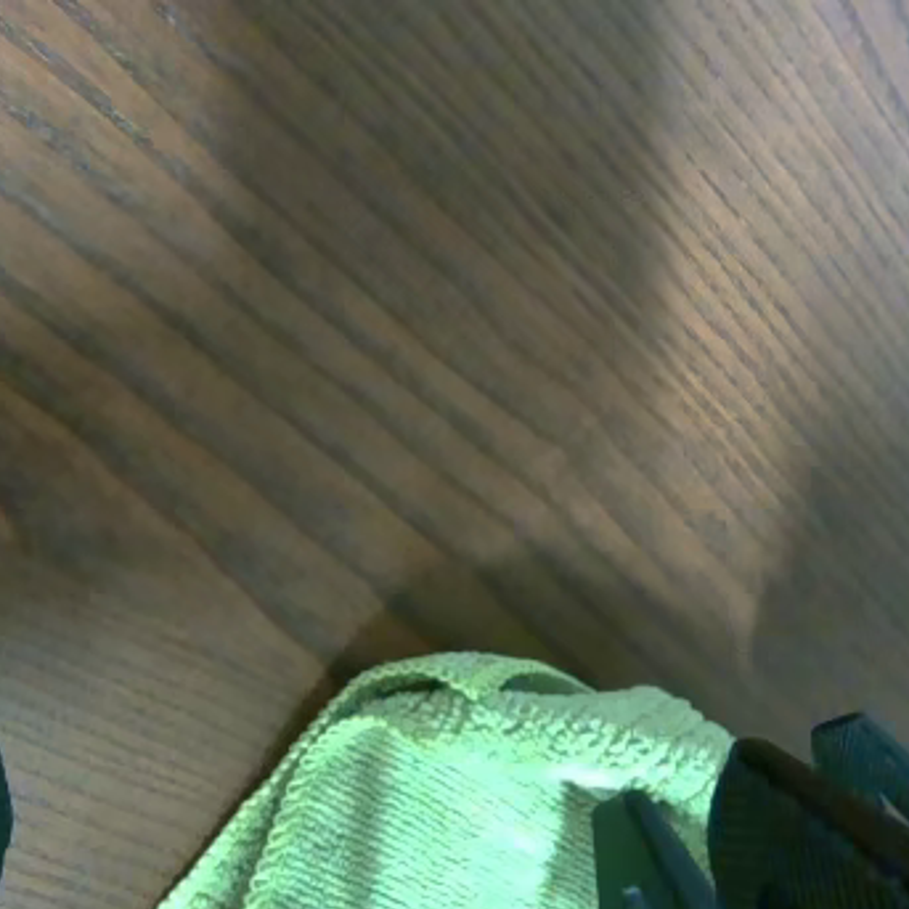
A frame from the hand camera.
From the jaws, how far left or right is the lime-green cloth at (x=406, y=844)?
Right by 12 millimetres
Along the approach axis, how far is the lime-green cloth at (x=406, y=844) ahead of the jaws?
Approx. 54 millimetres
